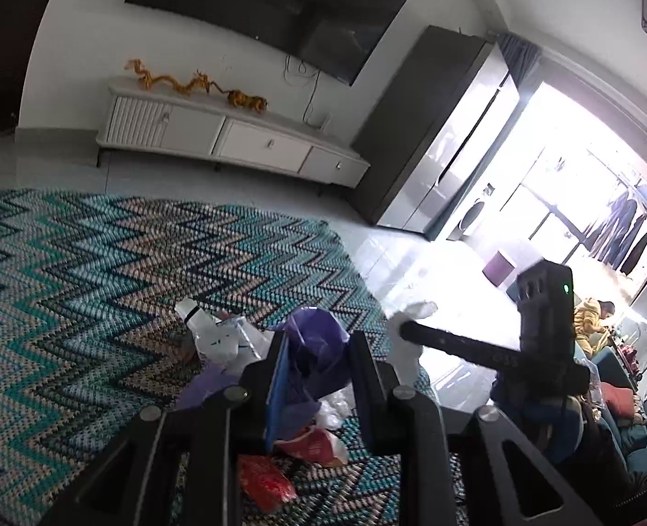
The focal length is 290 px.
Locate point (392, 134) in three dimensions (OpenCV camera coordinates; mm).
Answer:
(528, -974, 1965)

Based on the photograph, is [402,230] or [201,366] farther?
[402,230]

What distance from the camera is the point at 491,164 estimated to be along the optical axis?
7.638 feet

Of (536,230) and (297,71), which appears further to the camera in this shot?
(536,230)

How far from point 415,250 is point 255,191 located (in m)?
1.395

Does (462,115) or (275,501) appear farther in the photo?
(462,115)

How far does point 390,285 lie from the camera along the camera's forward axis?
1611 mm

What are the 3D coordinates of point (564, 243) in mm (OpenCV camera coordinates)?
(3296, -276, 2863)

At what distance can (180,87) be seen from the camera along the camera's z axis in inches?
44.95

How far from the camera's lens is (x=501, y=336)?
1965 millimetres

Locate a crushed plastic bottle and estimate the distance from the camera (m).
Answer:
(206, 332), 0.208 m

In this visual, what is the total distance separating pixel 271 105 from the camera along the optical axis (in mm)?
1615

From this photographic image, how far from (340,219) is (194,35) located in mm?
1507

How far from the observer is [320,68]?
1.531m

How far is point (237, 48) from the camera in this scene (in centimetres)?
121.1

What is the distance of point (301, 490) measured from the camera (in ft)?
0.584

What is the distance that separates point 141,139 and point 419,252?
2162 millimetres

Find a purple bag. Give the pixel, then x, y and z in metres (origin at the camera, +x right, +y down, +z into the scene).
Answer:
(313, 346), at (-0.005, 0.040, 0.131)

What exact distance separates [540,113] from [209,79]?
3488 millimetres
